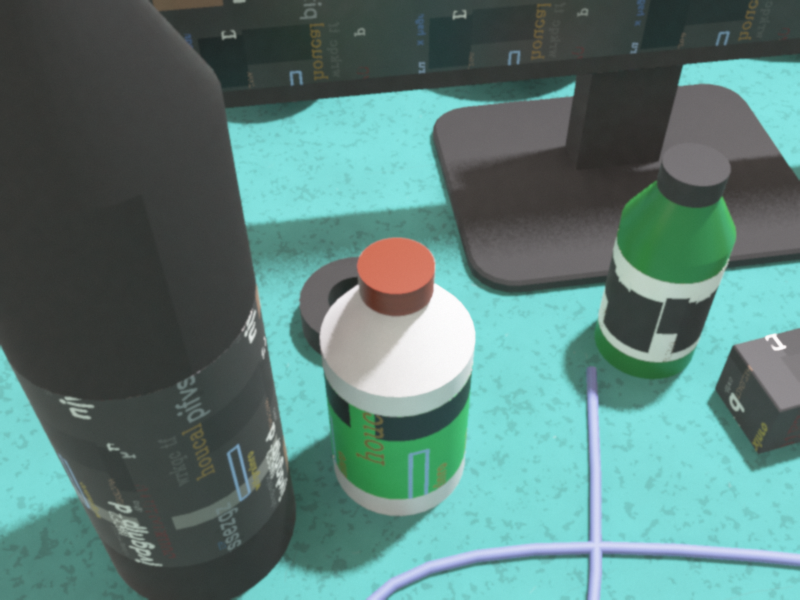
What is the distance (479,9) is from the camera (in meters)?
0.481

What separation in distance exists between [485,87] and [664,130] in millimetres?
146

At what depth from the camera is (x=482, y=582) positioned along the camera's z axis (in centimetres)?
41.3

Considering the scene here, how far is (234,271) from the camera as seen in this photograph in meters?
0.292

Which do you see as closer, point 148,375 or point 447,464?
point 148,375

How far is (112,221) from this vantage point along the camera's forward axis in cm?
24.0

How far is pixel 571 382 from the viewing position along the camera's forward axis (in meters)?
0.487

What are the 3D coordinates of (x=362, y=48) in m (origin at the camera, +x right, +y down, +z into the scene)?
(-0.020, -0.133, 0.487)

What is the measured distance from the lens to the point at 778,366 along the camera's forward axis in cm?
44.6

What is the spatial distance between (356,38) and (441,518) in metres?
0.248

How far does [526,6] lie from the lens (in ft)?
1.586

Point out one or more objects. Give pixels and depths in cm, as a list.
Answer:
- bottle [667, 265]: 42.7 cm

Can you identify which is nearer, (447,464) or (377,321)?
(377,321)

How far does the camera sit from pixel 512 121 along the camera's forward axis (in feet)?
2.040

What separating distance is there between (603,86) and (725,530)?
0.855 feet

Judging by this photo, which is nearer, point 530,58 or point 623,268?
point 623,268

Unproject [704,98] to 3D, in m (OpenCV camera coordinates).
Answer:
(0.210, -0.139, 0.638)
